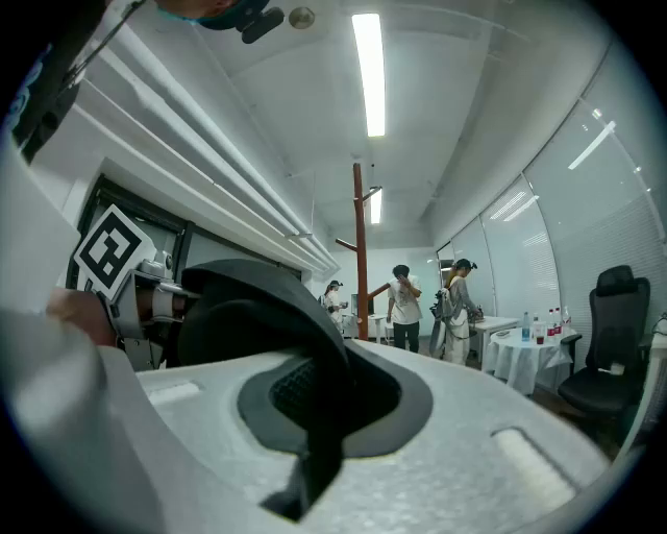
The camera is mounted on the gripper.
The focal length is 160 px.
- Work out how far the spot at 306,212 is from the coat rack at 359,250. Answer in m. A rough figure will do. Format: JSON
- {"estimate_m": 3.2}
- Quick one: depth of the coat rack at 359,250? Answer in m. A rough figure will do. Format: JSON
- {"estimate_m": 0.6}
- Determine the additional camera distance of the spot at 449,258 over the spot at 456,153. Answer in m. A rough figure will do. Format: JSON
- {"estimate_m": 1.4}
- What margin of depth does the spot at 414,262 have over the spot at 425,186? Answer in m. A rough figure will do. Format: JSON
- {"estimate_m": 1.1}
- Straight-line distance, the spot at 469,175 to the spot at 456,153? Answer in m. A rough figure will do. Format: JSON
- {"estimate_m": 0.5}
- Estimate the real-world distance between the spot at 414,262 and the spot at 449,258. Answer in m. A rough figure will do. Format: JSON
- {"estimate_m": 1.0}
- The spot at 330,137 is how far from the camera? Answer in m. A rough figure will do. Format: JSON
- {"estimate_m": 2.0}
- Is the separation between the spot at 306,212 and the camera under 2.6 meters? Format: JSON
- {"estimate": false}
